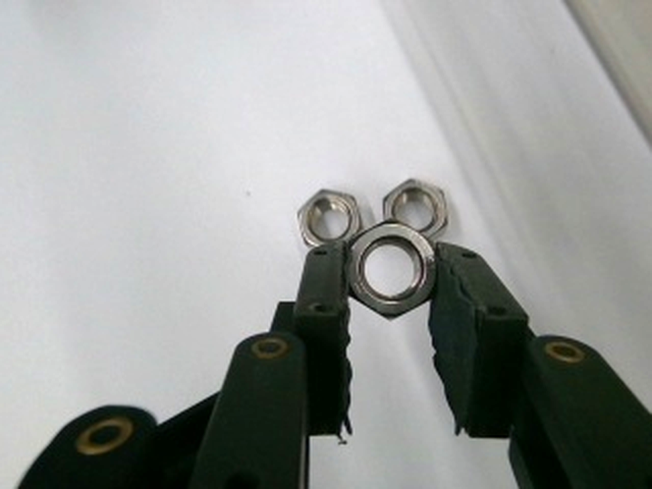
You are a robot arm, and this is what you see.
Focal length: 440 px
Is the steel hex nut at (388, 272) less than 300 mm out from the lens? yes
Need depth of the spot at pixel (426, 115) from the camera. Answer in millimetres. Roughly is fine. around 170 mm
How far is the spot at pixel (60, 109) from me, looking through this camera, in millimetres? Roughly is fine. around 200 mm
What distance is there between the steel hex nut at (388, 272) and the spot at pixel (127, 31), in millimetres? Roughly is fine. around 162 mm
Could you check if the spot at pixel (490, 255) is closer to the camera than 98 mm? no
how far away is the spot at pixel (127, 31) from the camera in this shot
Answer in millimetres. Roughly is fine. around 203 mm
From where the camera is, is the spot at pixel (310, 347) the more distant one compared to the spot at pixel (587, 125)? no
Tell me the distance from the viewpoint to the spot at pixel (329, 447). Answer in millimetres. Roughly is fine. around 152 mm
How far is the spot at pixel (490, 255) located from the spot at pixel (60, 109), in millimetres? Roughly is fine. around 193 mm
